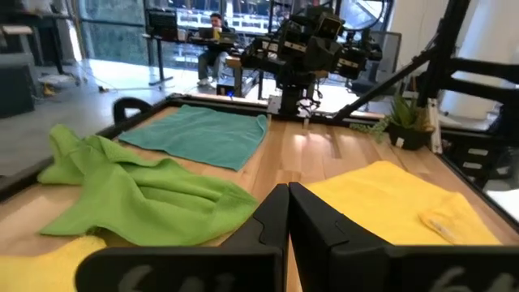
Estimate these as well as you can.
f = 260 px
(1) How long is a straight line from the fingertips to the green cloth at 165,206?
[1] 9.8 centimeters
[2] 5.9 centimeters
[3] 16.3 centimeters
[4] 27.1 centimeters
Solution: 4
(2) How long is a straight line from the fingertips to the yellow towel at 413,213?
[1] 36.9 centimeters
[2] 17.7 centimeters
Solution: 1
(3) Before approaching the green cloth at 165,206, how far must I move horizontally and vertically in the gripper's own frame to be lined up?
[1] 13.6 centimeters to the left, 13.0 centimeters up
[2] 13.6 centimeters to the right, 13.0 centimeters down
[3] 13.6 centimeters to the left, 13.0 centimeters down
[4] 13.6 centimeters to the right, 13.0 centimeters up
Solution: 3
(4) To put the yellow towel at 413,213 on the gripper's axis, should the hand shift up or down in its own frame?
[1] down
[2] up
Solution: 1
